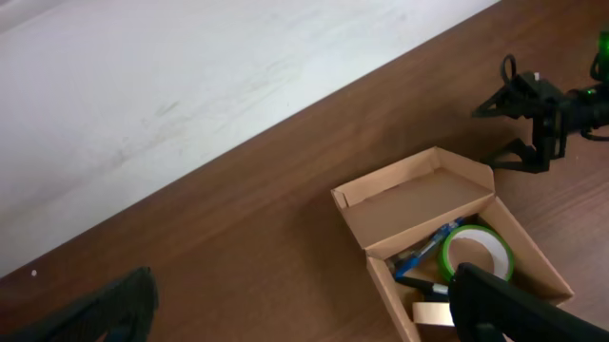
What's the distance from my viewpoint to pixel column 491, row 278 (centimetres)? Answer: 7.9 cm
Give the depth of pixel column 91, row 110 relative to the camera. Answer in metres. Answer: 0.430 m
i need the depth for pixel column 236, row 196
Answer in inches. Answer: 23.4 in
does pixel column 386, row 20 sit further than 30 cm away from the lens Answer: yes
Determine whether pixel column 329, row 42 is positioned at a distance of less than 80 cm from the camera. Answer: yes
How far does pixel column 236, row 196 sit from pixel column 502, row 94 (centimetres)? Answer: 46.7 cm
